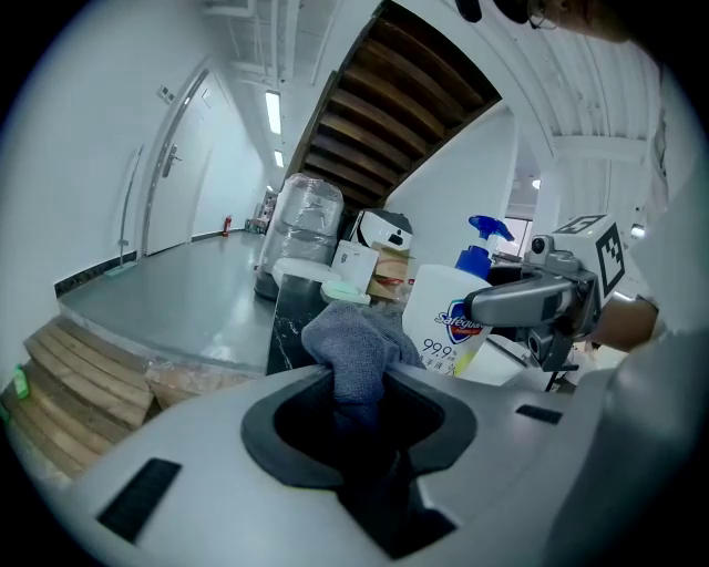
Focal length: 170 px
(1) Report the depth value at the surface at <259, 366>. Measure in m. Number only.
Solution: 0.7
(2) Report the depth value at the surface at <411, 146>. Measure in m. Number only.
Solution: 1.5
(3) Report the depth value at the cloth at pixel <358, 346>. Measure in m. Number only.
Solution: 0.1
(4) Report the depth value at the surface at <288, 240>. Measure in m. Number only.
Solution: 1.3
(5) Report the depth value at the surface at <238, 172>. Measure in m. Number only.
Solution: 2.6
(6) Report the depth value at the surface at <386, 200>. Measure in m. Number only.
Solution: 2.5
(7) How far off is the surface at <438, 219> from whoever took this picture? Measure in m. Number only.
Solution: 1.5
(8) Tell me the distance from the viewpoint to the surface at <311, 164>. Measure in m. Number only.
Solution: 1.8
